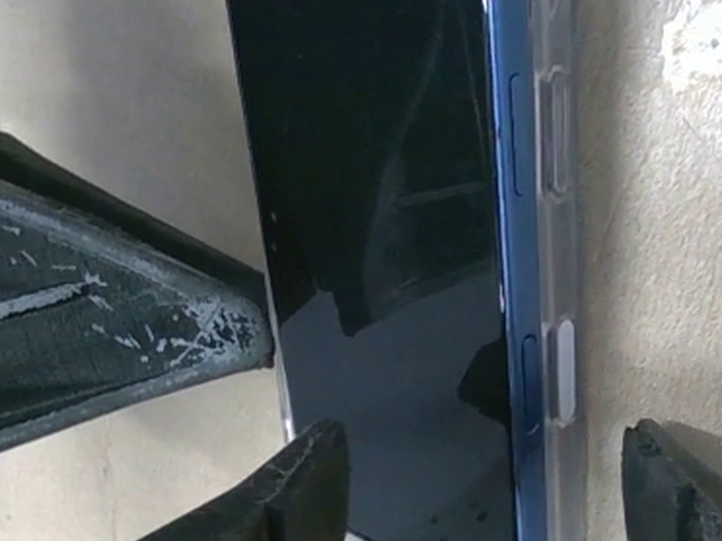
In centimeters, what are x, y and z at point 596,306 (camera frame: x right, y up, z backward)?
(4.2, -0.6, -14.6)

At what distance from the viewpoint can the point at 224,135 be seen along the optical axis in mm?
207

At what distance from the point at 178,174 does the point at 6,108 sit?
8.3 centimetres

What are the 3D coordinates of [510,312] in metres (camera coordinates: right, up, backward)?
(0.024, -0.007, -0.133)

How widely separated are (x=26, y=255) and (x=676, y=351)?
0.118 m

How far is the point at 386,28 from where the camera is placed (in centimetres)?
13.7

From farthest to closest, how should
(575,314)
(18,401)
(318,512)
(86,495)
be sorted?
(86,495) > (18,401) > (575,314) > (318,512)

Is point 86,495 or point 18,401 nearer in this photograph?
point 18,401

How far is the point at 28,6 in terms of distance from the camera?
254 mm

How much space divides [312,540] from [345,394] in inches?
2.09

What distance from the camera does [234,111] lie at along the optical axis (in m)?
0.203

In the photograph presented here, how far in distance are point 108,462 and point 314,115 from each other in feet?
0.582

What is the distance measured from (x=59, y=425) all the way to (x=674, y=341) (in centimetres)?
11.3

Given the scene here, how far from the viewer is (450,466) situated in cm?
15.1

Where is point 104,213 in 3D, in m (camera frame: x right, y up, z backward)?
(-0.051, 0.011, -0.185)

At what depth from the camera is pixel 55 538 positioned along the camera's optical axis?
0.333 meters

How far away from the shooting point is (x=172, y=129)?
0.724 feet

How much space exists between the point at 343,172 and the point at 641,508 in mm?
76

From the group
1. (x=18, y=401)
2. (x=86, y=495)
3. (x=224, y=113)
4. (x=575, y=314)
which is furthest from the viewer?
(x=86, y=495)

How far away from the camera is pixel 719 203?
127 millimetres

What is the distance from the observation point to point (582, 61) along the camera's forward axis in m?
0.139

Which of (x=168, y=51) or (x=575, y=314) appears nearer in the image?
(x=575, y=314)

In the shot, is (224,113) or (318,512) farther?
(224,113)
